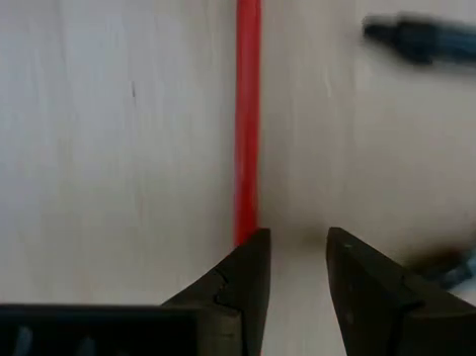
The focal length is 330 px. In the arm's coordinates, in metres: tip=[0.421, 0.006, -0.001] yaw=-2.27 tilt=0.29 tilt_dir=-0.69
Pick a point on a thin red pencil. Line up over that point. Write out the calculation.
Thin red pencil: at (246, 120)
Where the gripper would land: (299, 240)
Gap right in the picture ≈ -0.018 m
Gap up in the picture ≈ 0.040 m
Picture right, in the arm's axes = (cos(yaw), sin(yaw)) = (cos(-2.27), sin(-2.27)) = (-0.644, -0.765)
Picture up, in the arm's axes = (-sin(yaw), cos(yaw)) = (0.765, -0.644)
Move = gap right × picture right + gap up × picture up = -0.018 × (-0.644, -0.765) + 0.040 × (0.765, -0.644) = (0.042, -0.012) m
Goal = tip + move = (0.421, 0.006) + (0.042, -0.012) = (0.463, -0.006) m
Distance to move = √(0.042² + (-0.012)²) = 0.044 m
Lined up to begin with (within 0.02 m)? 0.044 ≥ 0.02, so no
